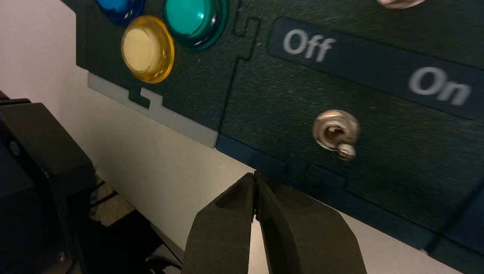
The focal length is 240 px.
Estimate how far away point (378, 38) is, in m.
0.084
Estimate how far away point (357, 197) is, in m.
0.099
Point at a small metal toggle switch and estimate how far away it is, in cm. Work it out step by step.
Position in the image: (336, 133)
Edges: (313, 128), (358, 138)
Span in the image = sqrt((358 - 313)^2 + (138 - 128)^2) = 46 px
Actual span: about 1.7 cm
Distance from the camera = focal length * actual span / span in the image = 240 * 1.7 / 46 = 8.9 cm
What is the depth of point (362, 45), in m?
0.087
